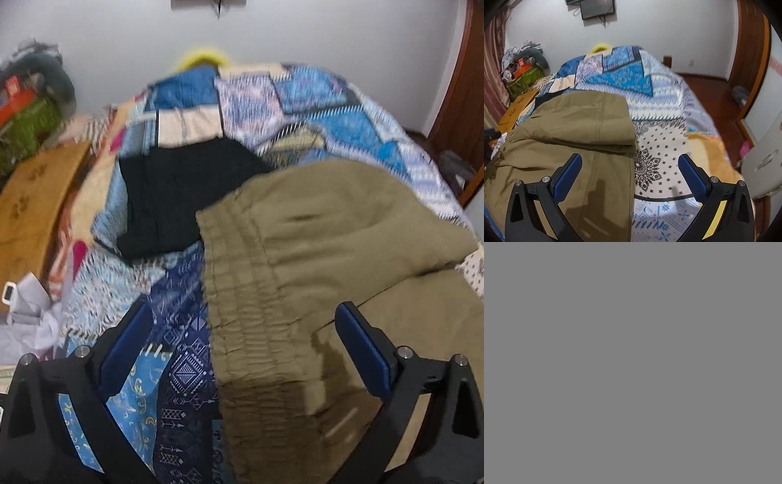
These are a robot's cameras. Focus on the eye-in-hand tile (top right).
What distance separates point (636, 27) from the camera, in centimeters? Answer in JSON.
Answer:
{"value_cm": 104.5}
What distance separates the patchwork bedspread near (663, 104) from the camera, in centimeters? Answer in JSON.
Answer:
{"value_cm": 35.8}
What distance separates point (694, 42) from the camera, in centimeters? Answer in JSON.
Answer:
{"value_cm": 113.2}
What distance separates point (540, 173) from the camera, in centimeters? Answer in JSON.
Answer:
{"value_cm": 12.7}
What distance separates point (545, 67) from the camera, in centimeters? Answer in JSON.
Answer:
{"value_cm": 123.7}
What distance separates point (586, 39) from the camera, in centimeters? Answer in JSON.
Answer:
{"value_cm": 111.0}
